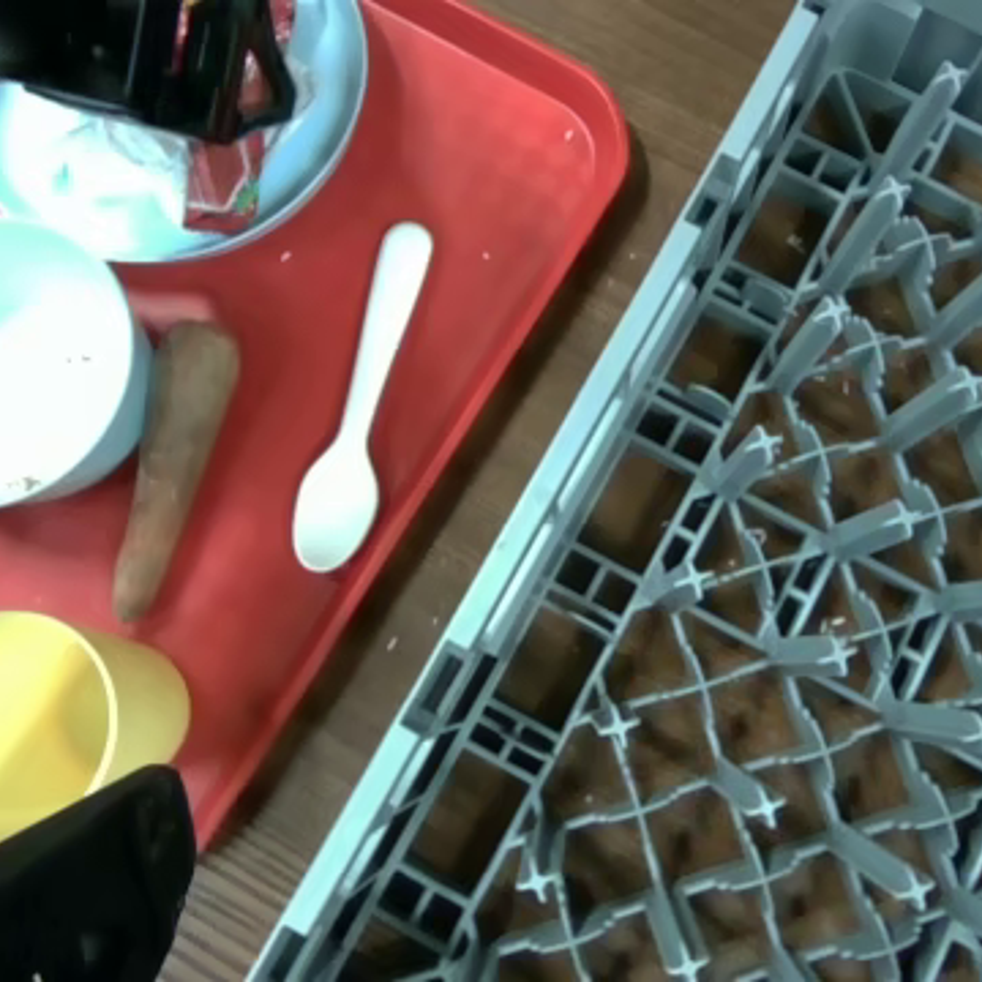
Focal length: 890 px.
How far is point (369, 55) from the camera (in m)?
0.415
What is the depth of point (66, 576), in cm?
36.7
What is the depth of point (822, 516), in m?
0.370
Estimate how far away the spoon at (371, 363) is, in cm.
39.1
